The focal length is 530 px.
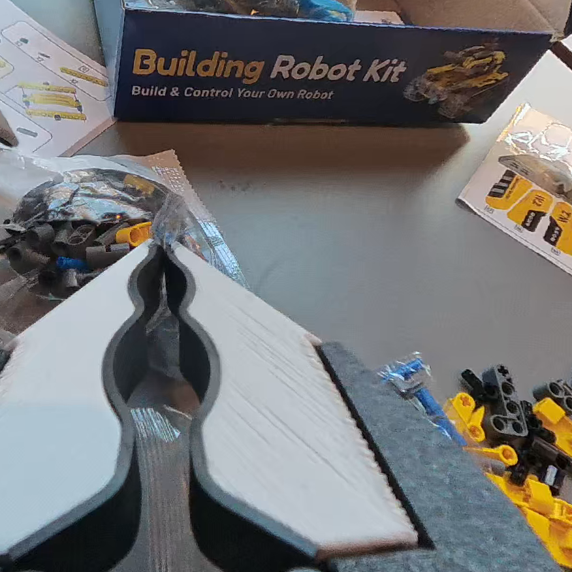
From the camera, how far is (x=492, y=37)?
0.297 m

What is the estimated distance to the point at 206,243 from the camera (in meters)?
0.234

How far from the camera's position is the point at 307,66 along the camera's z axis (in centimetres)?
26.9

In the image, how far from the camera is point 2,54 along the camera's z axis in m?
0.251

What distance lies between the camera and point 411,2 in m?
0.401

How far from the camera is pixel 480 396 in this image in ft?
0.785

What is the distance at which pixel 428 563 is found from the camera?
67mm

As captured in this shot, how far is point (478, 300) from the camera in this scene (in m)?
0.277

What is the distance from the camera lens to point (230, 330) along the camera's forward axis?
0.101 metres
